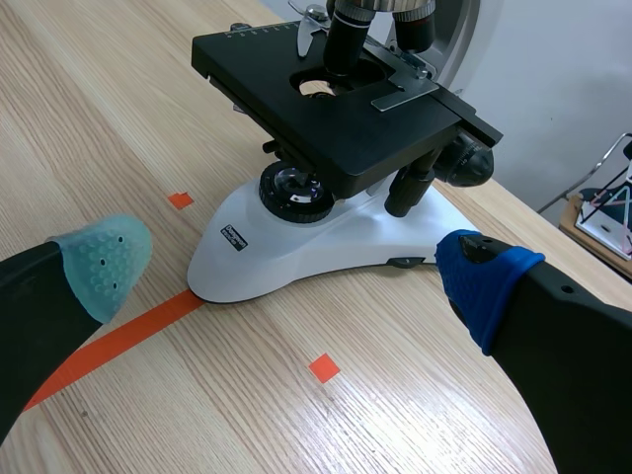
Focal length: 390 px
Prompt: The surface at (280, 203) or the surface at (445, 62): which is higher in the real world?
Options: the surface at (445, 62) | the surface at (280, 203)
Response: the surface at (445, 62)

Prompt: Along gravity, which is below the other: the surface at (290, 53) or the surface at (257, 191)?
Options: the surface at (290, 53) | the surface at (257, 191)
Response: the surface at (257, 191)

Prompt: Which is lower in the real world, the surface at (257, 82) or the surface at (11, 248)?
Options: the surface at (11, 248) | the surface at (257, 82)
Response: the surface at (11, 248)

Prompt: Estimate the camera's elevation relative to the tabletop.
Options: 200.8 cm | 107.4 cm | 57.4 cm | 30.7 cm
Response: 30.7 cm

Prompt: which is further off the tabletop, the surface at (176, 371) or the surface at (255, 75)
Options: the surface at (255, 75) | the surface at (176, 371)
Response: the surface at (255, 75)

